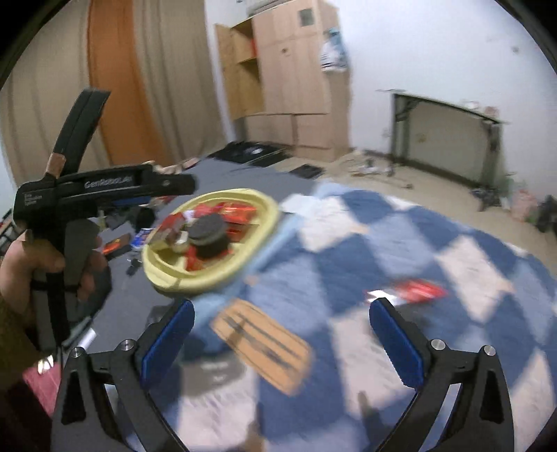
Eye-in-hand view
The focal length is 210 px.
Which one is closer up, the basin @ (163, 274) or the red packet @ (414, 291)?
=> red packet
